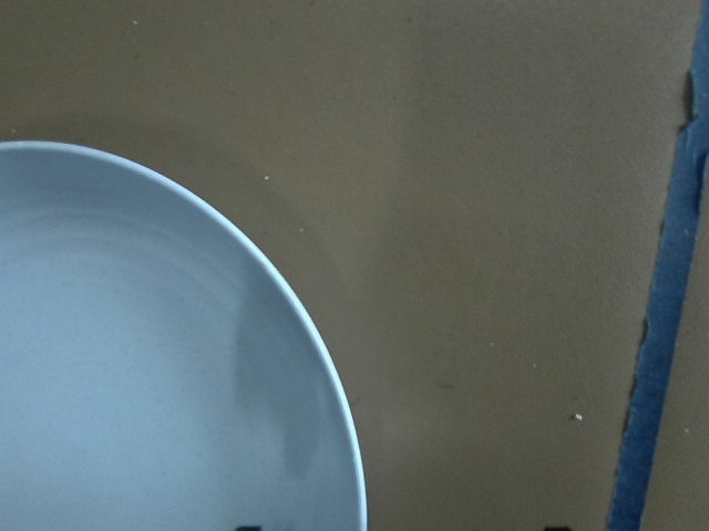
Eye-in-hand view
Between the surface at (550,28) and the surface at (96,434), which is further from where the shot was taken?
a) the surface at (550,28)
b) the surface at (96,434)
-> b)
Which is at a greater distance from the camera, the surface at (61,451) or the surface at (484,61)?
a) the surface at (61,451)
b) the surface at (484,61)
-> a)
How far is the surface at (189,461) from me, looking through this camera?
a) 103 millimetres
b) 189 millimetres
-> b)
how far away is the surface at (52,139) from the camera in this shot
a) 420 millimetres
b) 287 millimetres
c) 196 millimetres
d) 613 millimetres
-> c)
